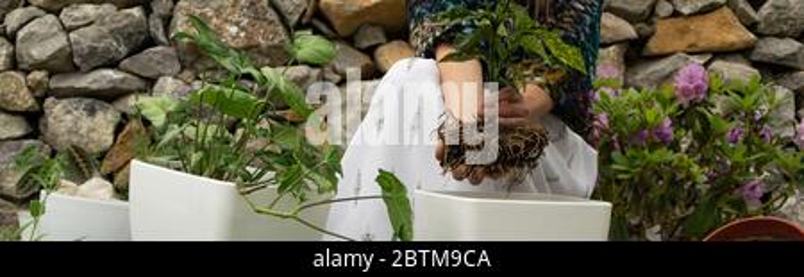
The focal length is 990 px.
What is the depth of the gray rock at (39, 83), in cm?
209.6
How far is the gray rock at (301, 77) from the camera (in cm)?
209.2
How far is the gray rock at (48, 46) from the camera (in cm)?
210.2
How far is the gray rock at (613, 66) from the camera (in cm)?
208.4
